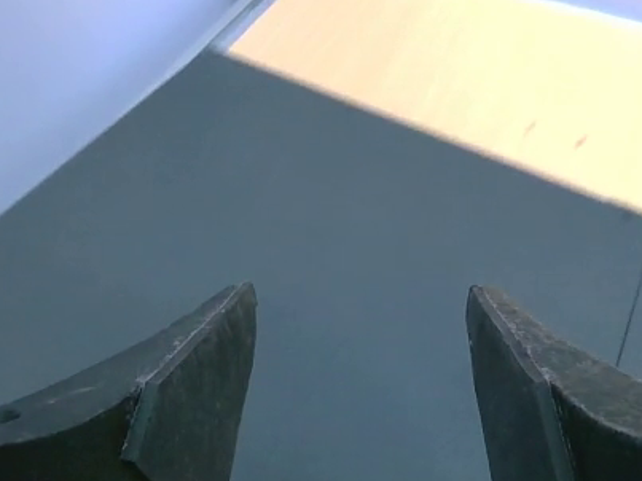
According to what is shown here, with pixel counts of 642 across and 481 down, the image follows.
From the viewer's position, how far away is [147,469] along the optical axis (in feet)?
0.284

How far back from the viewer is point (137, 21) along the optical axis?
45.4 cm

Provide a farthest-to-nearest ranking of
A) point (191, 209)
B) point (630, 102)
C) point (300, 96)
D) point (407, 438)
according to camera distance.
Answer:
point (630, 102), point (300, 96), point (191, 209), point (407, 438)

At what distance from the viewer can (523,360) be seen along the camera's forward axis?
9.3 cm

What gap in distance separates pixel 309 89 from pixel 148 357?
28.0cm

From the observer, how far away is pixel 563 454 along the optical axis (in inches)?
2.82

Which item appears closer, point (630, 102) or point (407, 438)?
point (407, 438)

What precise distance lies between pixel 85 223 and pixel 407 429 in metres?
0.172

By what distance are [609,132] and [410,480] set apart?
29.0cm

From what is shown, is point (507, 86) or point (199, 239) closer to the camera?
point (199, 239)

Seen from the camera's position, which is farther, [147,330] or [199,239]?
[199,239]

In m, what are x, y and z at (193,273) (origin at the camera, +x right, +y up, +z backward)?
(-0.055, -0.014, -0.278)

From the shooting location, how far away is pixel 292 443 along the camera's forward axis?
22.7 centimetres

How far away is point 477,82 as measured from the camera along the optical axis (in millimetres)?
435

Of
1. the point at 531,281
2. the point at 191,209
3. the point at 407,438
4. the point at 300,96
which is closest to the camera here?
the point at 407,438

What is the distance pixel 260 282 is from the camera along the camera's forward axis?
0.897ft

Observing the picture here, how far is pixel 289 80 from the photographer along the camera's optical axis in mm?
366

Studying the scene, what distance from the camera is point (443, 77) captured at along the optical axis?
438 millimetres

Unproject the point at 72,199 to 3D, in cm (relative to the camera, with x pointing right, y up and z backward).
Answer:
(-11.6, 1.9, -30.6)

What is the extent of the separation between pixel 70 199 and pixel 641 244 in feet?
0.893

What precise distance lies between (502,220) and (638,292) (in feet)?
0.228

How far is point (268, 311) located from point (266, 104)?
13.8 centimetres

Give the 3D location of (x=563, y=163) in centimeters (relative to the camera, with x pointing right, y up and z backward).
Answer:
(15.3, 4.9, -38.1)
